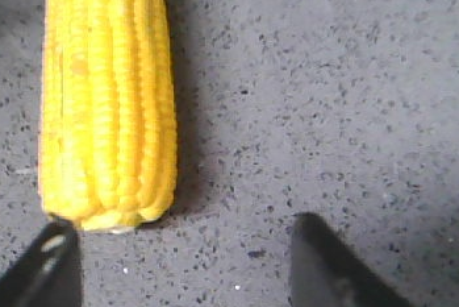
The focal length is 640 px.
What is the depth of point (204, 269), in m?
0.243
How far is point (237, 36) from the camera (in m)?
0.281
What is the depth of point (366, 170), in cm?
24.8
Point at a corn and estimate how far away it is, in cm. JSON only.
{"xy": [108, 133], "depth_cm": 22.1}
